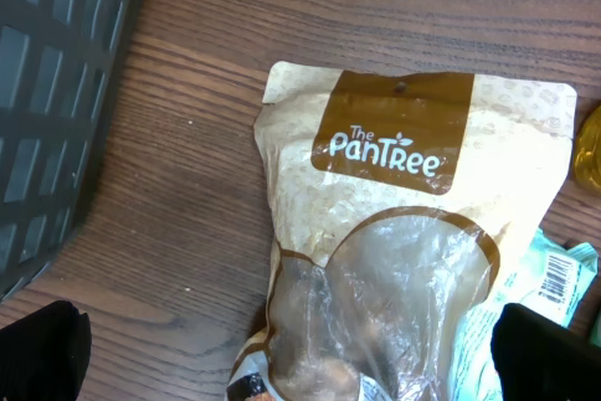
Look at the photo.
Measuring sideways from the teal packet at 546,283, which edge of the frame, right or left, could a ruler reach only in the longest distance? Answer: Left
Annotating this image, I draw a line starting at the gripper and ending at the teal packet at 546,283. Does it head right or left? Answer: Right
